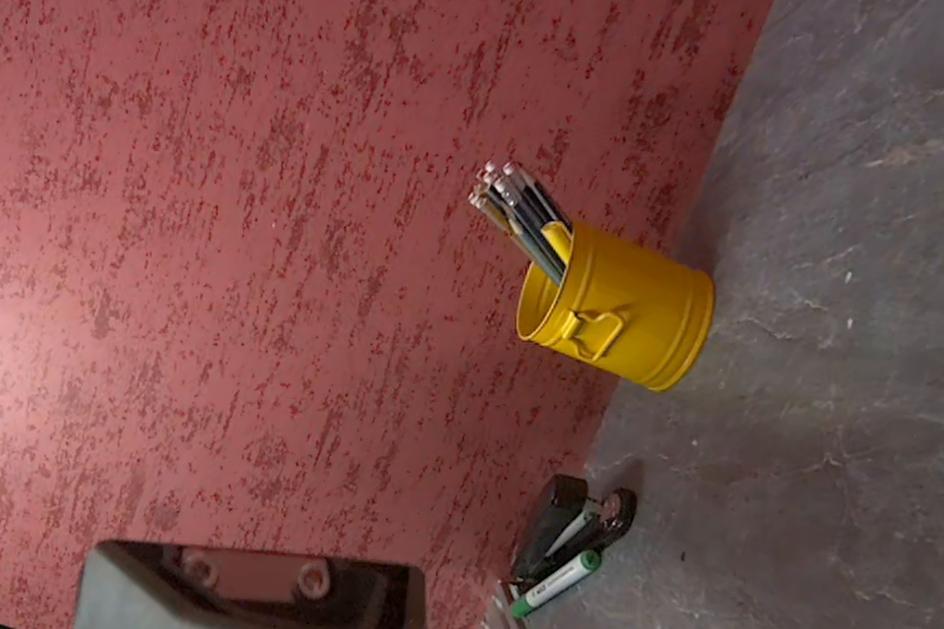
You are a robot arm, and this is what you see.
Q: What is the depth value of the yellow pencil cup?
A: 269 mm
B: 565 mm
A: B
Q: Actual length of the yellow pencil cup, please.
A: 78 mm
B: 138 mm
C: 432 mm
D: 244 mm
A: B
